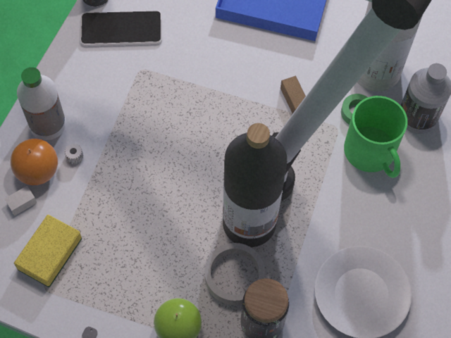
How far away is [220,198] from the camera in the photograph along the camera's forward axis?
147.0cm

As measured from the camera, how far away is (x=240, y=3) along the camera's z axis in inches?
64.39

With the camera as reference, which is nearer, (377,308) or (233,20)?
(377,308)

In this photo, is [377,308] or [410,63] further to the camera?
[410,63]

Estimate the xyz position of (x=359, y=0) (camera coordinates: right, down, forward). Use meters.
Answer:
(0.248, -0.312, 1.646)

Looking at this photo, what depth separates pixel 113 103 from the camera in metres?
1.545

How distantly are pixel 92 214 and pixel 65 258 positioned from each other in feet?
0.296

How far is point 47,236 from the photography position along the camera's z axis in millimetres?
1404

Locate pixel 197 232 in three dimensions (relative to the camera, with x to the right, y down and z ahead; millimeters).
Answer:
(-45, 102, 1444)

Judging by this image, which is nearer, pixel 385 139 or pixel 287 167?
pixel 287 167

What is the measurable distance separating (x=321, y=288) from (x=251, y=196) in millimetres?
232

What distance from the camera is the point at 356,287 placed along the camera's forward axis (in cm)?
140.3

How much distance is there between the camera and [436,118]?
1.491 meters

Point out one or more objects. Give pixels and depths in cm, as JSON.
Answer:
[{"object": "phone", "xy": [121, 28], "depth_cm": 160.2}, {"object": "bottle", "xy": [426, 98], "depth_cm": 143.3}]

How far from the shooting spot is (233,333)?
1.373m

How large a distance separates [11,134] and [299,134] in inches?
21.25

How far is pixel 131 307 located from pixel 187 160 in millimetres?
269

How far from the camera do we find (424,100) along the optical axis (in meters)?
1.435
